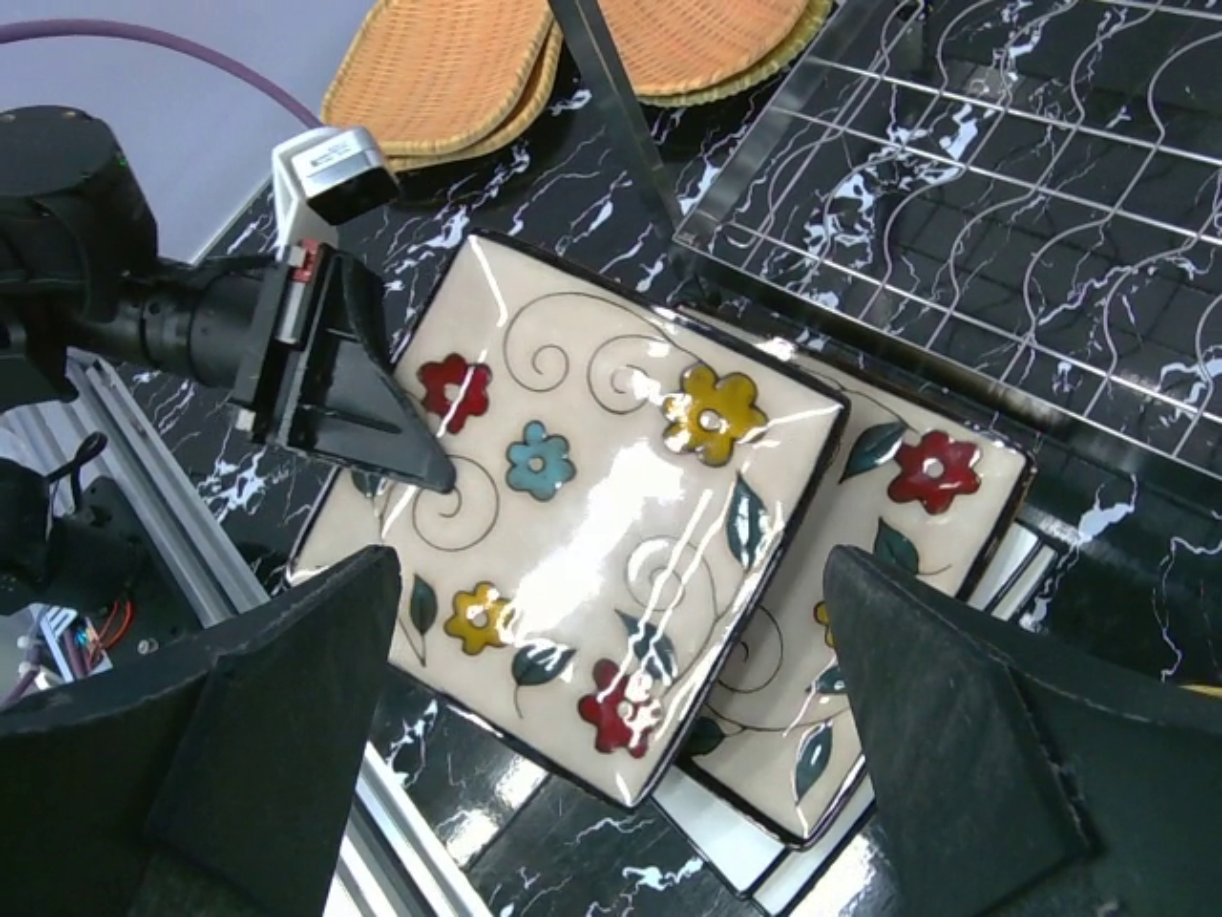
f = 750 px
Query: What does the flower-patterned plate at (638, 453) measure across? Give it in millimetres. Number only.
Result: 165
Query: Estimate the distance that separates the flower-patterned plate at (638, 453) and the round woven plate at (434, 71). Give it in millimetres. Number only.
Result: 474
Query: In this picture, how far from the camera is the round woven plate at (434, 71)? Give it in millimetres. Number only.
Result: 638
